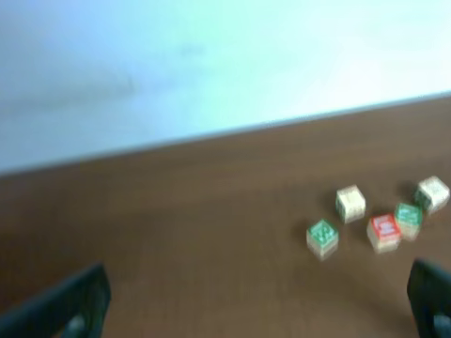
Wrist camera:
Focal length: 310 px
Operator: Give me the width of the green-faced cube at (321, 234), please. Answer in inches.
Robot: Roughly 1.7 inches.
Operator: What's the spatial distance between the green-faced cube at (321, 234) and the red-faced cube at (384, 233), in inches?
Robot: Roughly 3.1 inches.
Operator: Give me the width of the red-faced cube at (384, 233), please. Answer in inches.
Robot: Roughly 1.5 inches.
